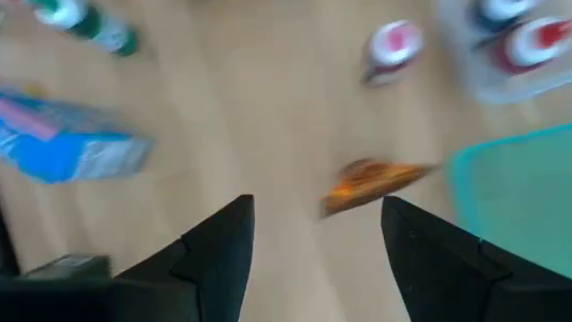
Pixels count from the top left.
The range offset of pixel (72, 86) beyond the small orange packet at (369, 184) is 0.13 m.
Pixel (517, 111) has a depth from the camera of 0.31 m.
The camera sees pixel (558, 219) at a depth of 0.31 m.
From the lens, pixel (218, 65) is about 0.35 m away.
